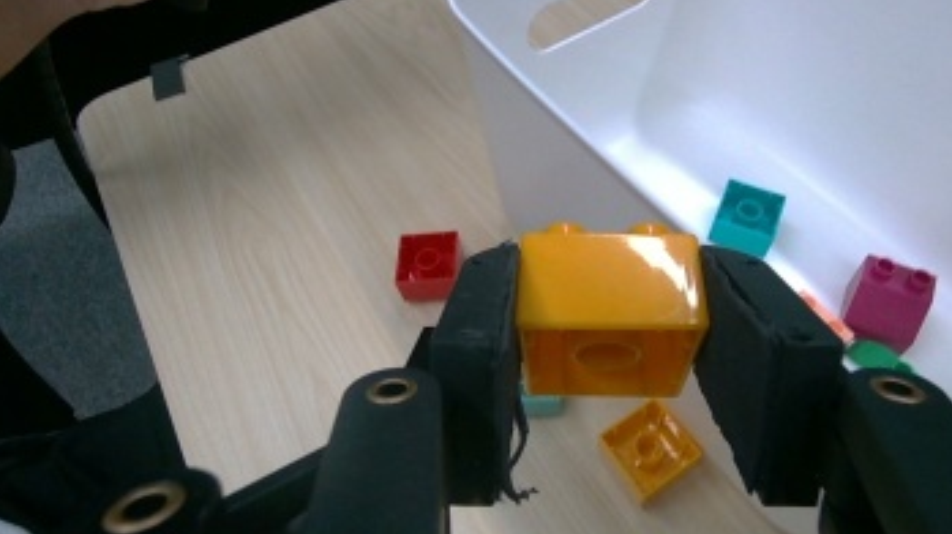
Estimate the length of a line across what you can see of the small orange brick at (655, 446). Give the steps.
Physical span: about 3.3 cm
Edge pixels: (620, 471), (683, 428)
Apparent span = sqrt((683 - 620)^2 + (471 - 428)^2) = 76 px
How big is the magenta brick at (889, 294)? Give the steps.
Physical span: about 3.7 cm
Edge pixels: (875, 339), (900, 264)
Apparent span = sqrt((900 - 875)^2 + (339 - 264)^2) = 79 px
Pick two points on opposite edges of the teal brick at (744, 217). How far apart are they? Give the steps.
Physical span: about 3.1 cm
Edge pixels: (719, 209), (776, 228)
Apparent span = sqrt((776 - 719)^2 + (228 - 209)^2) = 60 px
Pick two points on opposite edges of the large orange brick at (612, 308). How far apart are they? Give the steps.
Physical span: about 2.9 cm
Edge pixels: (612, 232), (612, 396)
Apparent span = 396 - 232 = 164 px
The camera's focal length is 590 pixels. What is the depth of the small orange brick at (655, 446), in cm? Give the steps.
Depth = focal length * physical span / apparent span = 590 * 3.3 / 76 = 25.6 cm
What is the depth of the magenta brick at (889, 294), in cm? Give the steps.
Depth = focal length * physical span / apparent span = 590 * 3.7 / 79 = 27.6 cm
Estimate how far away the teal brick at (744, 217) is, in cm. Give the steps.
Depth = focal length * physical span / apparent span = 590 * 3.1 / 60 = 30.5 cm
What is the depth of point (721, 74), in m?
0.361
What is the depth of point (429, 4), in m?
0.485
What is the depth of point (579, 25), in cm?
45.8
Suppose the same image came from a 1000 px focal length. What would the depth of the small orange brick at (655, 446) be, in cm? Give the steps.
Depth = focal length * physical span / apparent span = 1000 * 3.3 / 76 = 43.4 cm
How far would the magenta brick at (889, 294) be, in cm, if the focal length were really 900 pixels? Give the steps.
Depth = focal length * physical span / apparent span = 900 * 3.7 / 79 = 42.2 cm
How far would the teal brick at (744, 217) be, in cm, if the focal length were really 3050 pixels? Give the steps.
Depth = focal length * physical span / apparent span = 3050 * 3.1 / 60 = 157.6 cm
